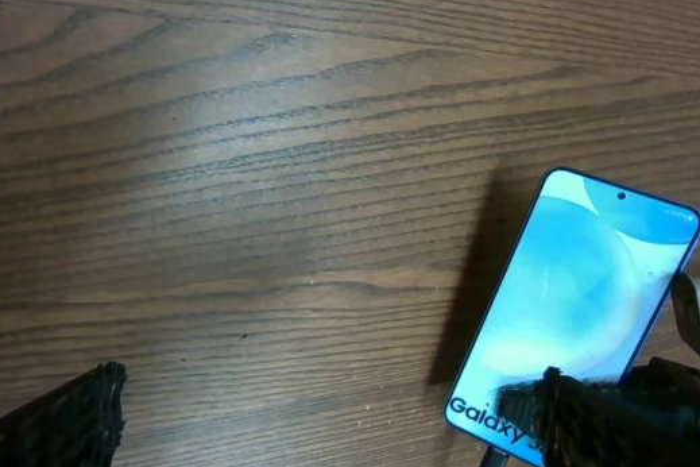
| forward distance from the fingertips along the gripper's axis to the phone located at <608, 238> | 5.2 in |
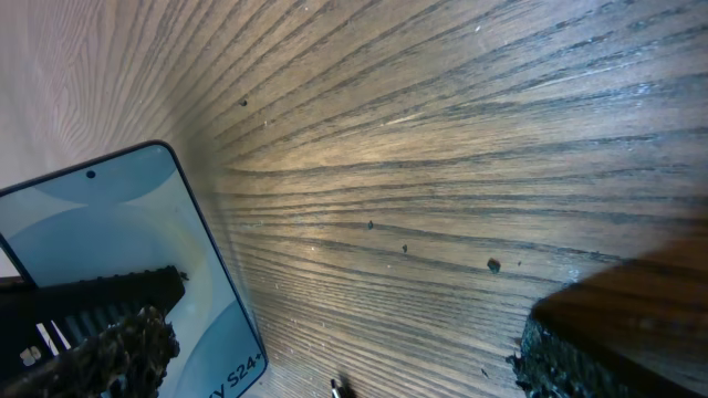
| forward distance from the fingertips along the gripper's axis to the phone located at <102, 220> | 2.7 in |
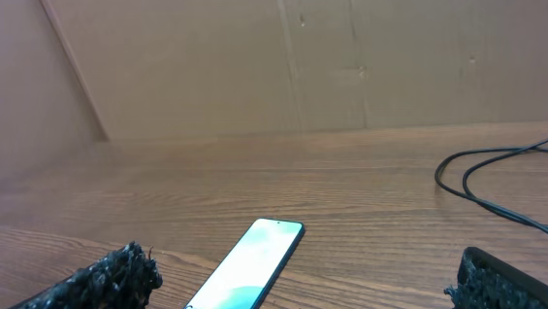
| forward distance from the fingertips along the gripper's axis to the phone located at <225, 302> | 6.2 in |
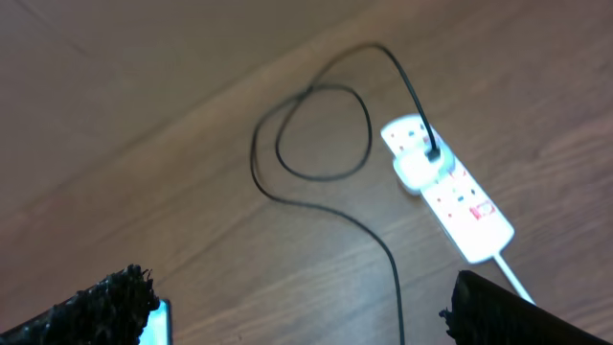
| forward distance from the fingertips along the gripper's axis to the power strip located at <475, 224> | 9.3 in |
